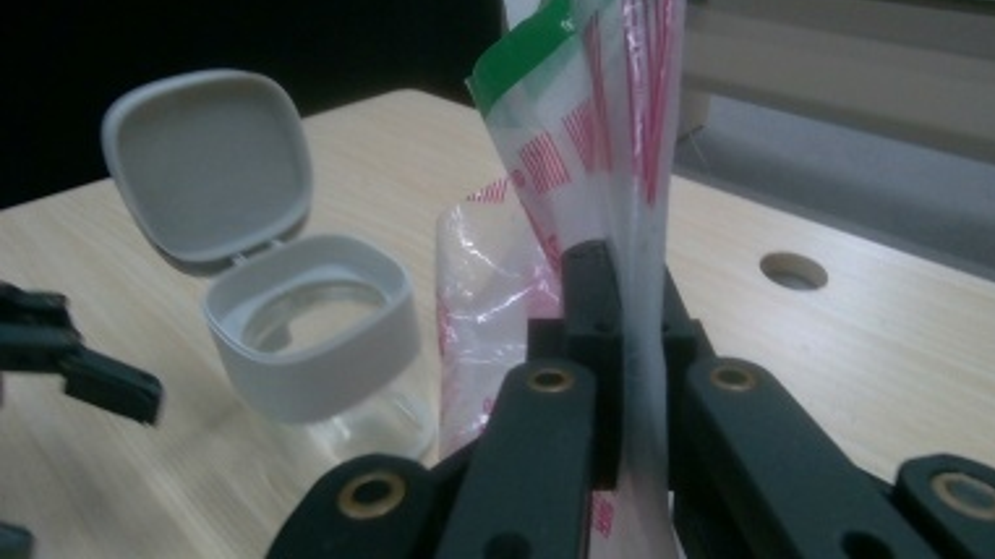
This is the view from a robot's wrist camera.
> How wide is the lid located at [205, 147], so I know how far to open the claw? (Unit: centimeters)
7.5 cm
